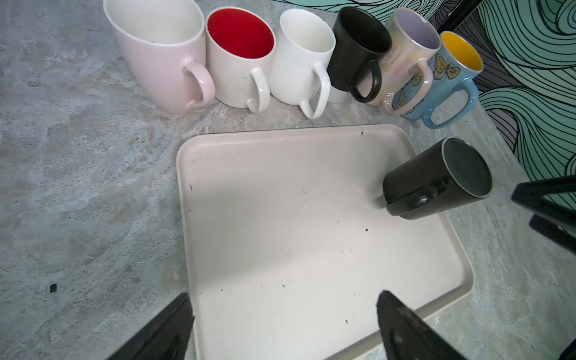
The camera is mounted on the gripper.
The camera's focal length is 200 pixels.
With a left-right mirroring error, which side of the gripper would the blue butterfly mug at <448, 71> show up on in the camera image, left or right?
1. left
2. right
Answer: 1. left
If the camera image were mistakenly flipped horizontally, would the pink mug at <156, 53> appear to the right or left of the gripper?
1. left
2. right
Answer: 2. right
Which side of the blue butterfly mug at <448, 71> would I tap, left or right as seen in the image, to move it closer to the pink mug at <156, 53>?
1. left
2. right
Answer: 2. right
